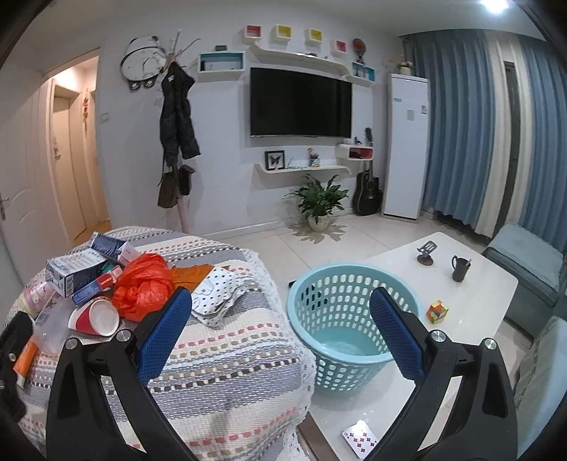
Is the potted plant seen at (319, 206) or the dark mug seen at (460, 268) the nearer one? the dark mug
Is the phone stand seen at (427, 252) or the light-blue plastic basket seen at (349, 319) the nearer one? the light-blue plastic basket
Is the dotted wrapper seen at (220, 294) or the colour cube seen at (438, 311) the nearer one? the dotted wrapper
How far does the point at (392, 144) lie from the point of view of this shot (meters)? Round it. 2.09 m
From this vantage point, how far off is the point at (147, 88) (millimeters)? 1210 mm
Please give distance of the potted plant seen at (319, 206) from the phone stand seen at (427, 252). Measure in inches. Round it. 44 in
